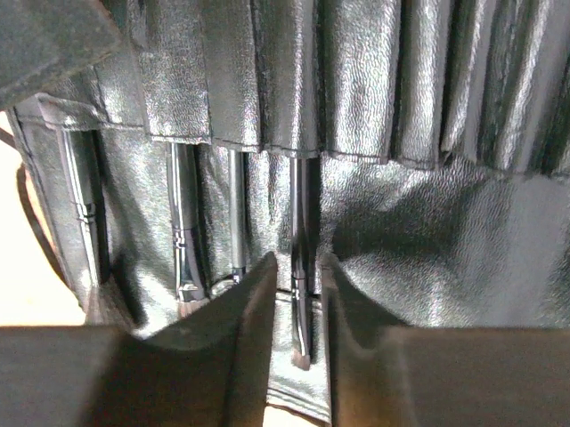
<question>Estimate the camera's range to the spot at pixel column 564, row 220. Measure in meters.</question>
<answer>Maybe 0.106 m.</answer>
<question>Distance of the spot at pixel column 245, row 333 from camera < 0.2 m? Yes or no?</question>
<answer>yes</answer>
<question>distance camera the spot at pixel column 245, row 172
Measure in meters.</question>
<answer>I'd estimate 0.155 m.</answer>
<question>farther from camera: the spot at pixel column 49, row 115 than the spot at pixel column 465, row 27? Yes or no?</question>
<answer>yes</answer>
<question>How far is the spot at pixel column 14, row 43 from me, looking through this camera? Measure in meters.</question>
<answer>0.078 m.</answer>
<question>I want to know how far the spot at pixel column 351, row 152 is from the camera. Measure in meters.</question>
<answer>Depth: 0.124 m.</answer>
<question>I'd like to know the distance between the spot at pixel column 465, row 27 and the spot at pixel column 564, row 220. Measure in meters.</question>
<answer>It comes to 0.063 m.</answer>
